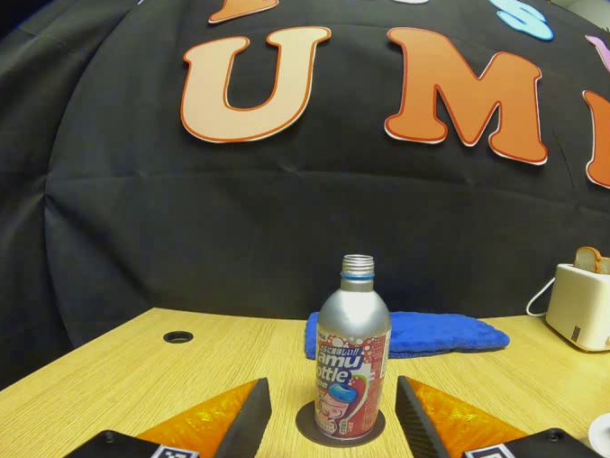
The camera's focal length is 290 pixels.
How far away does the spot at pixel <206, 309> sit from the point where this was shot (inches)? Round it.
22 inches
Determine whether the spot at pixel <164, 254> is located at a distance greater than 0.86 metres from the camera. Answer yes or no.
no
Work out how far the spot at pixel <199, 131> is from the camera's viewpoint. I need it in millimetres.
486 millimetres
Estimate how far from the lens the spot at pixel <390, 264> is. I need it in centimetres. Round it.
50 centimetres
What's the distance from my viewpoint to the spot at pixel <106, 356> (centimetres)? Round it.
33 centimetres
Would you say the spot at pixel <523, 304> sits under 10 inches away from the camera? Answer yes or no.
no
